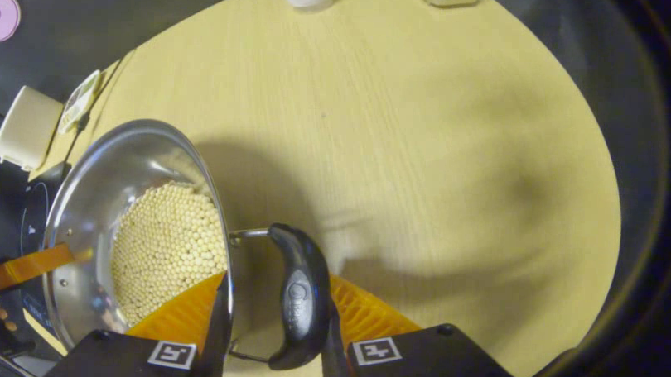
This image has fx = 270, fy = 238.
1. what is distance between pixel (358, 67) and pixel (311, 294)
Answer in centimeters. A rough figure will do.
roughly 22 cm
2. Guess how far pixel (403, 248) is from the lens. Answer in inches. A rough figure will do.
roughly 7 in
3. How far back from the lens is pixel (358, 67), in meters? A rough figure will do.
roughly 0.23 m
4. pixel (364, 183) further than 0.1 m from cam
yep
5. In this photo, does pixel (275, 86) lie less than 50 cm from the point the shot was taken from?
yep
